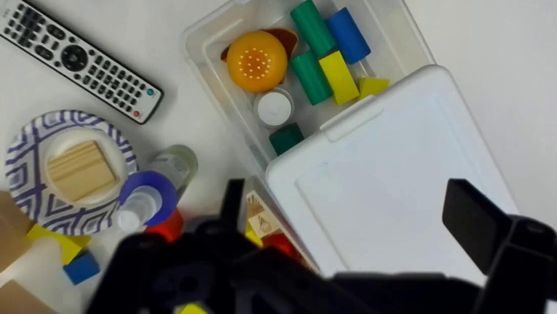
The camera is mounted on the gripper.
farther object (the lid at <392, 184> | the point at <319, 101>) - the point at <319, 101>
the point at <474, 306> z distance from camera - 78 millimetres
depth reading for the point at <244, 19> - 377 millimetres
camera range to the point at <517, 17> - 452 millimetres
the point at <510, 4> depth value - 448 millimetres
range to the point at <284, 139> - 416 millimetres
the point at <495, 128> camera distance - 479 millimetres
